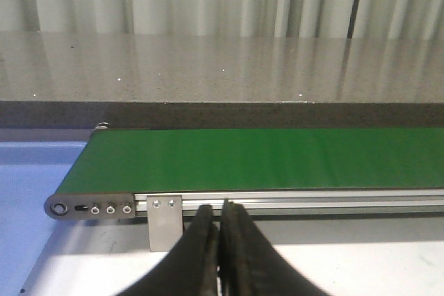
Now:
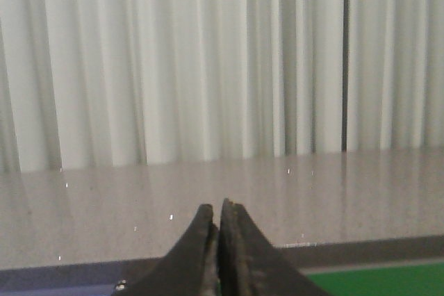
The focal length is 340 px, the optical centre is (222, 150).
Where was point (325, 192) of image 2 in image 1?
[326, 65]
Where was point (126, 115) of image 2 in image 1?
out of view
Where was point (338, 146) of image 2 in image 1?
[343, 34]
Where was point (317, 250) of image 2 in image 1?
[313, 109]
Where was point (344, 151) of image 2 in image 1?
[349, 38]
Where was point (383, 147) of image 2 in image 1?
[391, 37]
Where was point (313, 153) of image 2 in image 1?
[317, 37]
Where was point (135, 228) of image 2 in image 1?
[119, 80]
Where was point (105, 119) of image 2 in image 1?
out of view
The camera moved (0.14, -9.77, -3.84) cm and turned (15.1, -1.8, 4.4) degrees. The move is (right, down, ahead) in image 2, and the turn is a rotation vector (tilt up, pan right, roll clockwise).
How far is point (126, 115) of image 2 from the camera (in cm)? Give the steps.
In image 1: out of view, so can't triangulate
Estimated depth ≈ 114.0 cm
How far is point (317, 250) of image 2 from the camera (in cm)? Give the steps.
In image 1: (313, 109)
Lens distortion: small
With the camera's turn undone = (313, 109) rotated by (-15.1, 1.8, -4.4) degrees = (325, 192)
Parallax in y = 192 − 250 = -58 px
Pixels from centre = 192 − 150 = 42 px
Depth = (focal length × move down − pixels from centre × move ahead) ÷ parallax = (340 × (-9.77) − 42 × (-3.84)) ÷ (-58) = (-3321.8 − (-161.28)) ÷ (-58) = -3160.52 ÷ (-58) = 54.5 cm
